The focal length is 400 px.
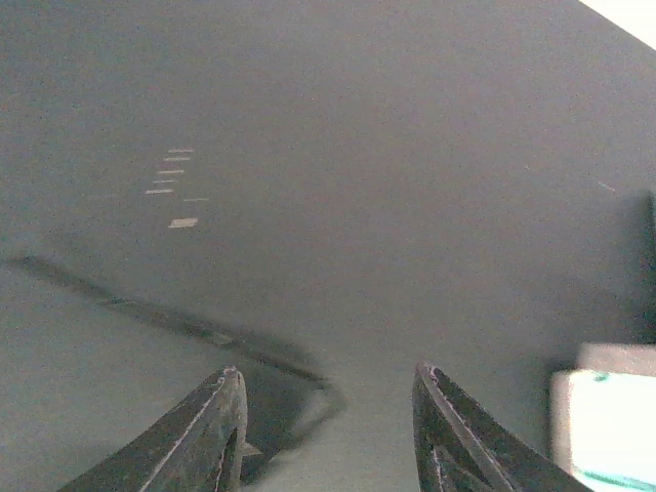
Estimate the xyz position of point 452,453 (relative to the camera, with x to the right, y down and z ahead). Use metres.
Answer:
(0.022, 0.036, 0.070)

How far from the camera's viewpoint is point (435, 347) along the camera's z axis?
235mm

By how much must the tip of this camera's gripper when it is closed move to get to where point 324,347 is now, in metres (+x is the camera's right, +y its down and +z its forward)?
(-0.003, 0.019, 0.116)

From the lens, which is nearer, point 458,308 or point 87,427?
point 87,427

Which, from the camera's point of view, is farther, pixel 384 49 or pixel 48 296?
pixel 384 49

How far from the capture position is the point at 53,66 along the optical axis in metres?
0.21

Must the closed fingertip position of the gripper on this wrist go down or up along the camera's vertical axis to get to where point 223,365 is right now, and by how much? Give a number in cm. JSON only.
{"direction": "down", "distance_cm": 2.2}

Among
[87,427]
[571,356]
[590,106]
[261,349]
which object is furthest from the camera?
[590,106]

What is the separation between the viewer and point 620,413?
0.26 m

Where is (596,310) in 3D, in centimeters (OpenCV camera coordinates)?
(19.7, 4.5, 29.2)

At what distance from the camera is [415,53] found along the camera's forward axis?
30.8 centimetres

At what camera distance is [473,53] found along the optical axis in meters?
0.33

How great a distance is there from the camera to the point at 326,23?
285 mm

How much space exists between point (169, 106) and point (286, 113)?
0.223ft

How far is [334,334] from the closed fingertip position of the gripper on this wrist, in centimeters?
12.0

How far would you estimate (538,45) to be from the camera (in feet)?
1.23

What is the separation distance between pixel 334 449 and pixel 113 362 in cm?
11.2

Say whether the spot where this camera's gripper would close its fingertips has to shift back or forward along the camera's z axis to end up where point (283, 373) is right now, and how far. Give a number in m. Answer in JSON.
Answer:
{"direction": "forward", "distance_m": 0.104}

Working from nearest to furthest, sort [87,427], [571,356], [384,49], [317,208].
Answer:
[87,427] → [317,208] → [571,356] → [384,49]

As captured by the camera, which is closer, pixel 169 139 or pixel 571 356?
pixel 169 139

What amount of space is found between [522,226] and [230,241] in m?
0.21

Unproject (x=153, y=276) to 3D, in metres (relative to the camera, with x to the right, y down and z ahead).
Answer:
(-0.085, 0.013, 0.192)

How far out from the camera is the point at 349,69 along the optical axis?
0.913 ft

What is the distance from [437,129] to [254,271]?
17.3cm

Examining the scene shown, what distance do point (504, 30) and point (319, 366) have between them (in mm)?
345

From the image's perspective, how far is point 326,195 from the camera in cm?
24.0

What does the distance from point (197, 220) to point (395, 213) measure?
4.70 inches
